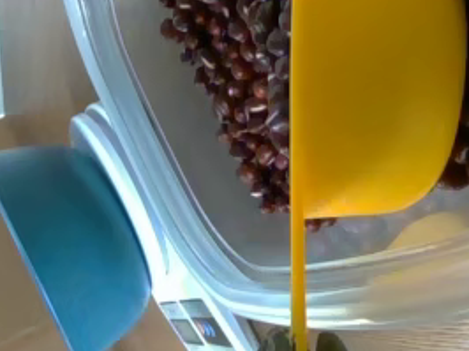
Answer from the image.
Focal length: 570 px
* **the teal bowl span:** 14.2 centimetres
* **the teal bowl aperture needed:** 6.6 centimetres
* **the yellow scoop depth value:** 9.0 centimetres
* **3D dist the teal bowl at x=48, y=184 to the yellow scoop at x=378, y=14:** 32.7 centimetres
